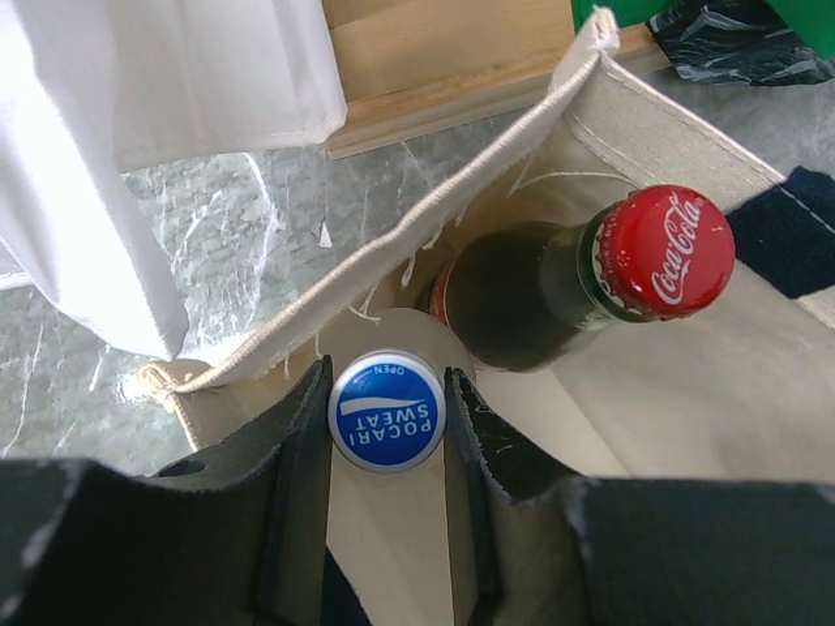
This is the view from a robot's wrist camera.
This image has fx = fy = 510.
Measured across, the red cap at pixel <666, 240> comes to 0.03 m.
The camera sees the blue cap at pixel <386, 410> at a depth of 0.11 m.
